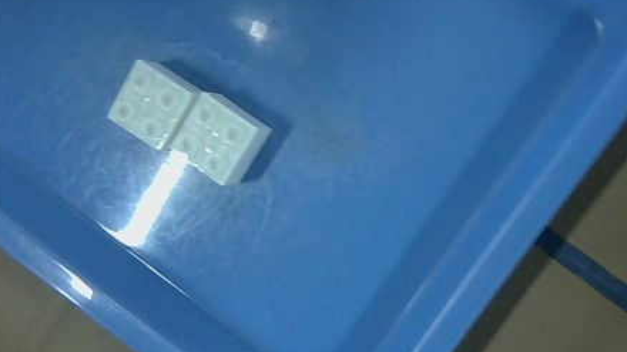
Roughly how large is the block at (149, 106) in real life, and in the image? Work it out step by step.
Real size ≈ 3.5 cm
Edge pixels: (133, 135), (170, 70)
Size in the image = √((170 - 133)² + (135 - 70)²) = 75 px
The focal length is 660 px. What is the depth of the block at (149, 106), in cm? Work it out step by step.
Depth = focal length × real size / size in the image = 660 × 3.5 / 75 = 30.8 cm
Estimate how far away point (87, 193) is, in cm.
34.0
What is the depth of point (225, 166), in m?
0.30
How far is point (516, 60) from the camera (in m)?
0.30
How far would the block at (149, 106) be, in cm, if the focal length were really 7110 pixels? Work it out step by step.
Depth = focal length × real size / size in the image = 7110 × 3.5 / 75 = 331.8 cm
